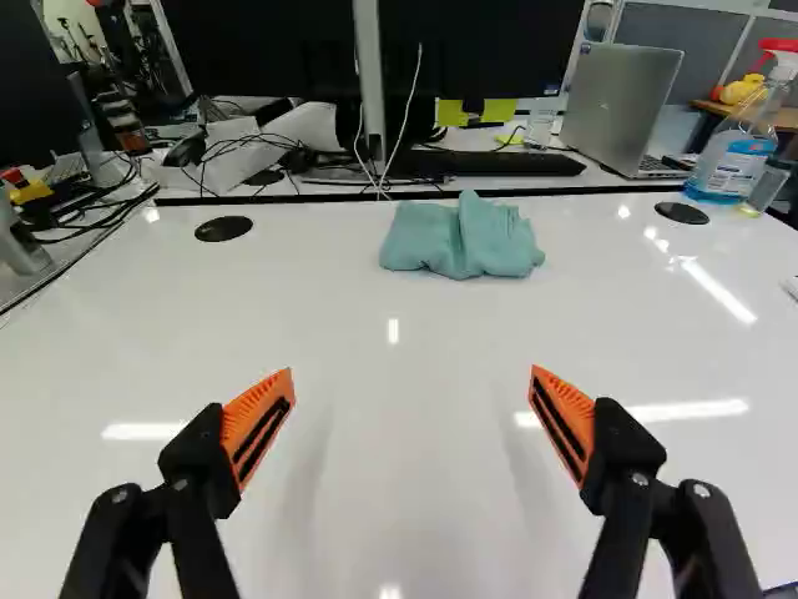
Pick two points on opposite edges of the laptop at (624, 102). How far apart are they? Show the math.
True size ≈ 26.2 cm
Opposite edges: (624, 45), (624, 175)
Apparent size = 175 - 45 = 130 px
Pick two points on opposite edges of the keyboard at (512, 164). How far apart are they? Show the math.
True size ≈ 43.4 cm
Opposite edges: (392, 164), (582, 164)
Apparent size = 582 - 392 = 190 px
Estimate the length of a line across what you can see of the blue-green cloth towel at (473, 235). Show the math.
True size ≈ 22.6 cm
Opposite edges: (388, 235), (533, 235)
Apparent size = 533 - 388 = 145 px
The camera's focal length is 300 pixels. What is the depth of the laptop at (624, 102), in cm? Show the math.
Depth = focal length * true size / apparent size = 300 * 26.2 / 130 = 60.5 cm
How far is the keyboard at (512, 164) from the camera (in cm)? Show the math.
Depth = focal length * true size / apparent size = 300 * 43.4 / 190 = 68.5 cm
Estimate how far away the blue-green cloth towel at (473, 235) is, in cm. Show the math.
Depth = focal length * true size / apparent size = 300 * 22.6 / 145 = 46.8 cm
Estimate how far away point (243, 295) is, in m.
0.369
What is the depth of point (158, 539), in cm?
10.6
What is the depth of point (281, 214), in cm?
54.3
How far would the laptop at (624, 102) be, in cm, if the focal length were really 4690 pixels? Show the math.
Depth = focal length * true size / apparent size = 4690 * 26.2 / 130 = 945.2 cm
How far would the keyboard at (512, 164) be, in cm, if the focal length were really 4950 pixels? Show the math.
Depth = focal length * true size / apparent size = 4950 * 43.4 / 190 = 1130.7 cm
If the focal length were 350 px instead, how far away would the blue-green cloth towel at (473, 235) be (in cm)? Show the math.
Depth = focal length * true size / apparent size = 350 * 22.6 / 145 = 54.6 cm
